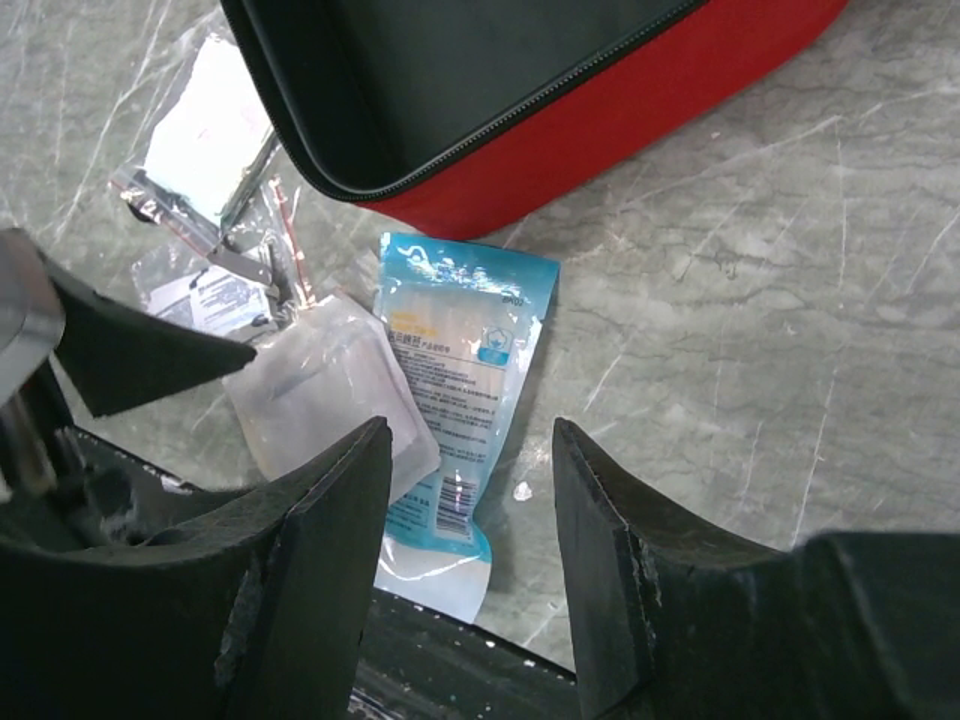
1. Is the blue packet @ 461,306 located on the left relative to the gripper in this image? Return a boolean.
True
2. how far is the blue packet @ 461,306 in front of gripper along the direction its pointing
120 millimetres.
